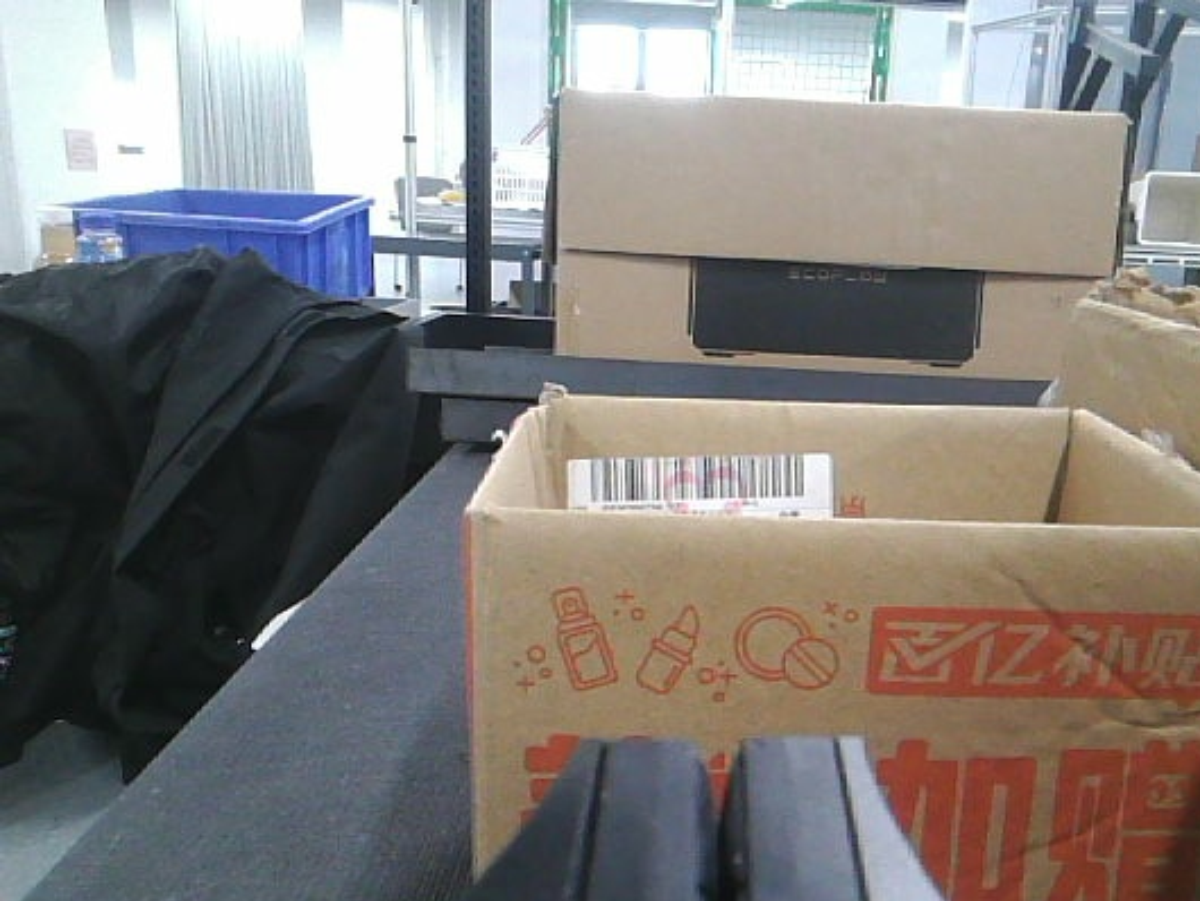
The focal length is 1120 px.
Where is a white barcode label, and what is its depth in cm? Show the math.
Pixel: (777, 485)
Edge pixels: (569, 485), (832, 485)
Span in pixels = 832 - 569 = 263 px
Real span ≈ 9.5 cm
Distance from the camera = focal length * real span / span in pixels = 1120 * 9.5 / 263 = 40.5 cm
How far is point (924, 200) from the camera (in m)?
0.910
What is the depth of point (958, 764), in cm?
27.3
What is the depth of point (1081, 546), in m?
0.259
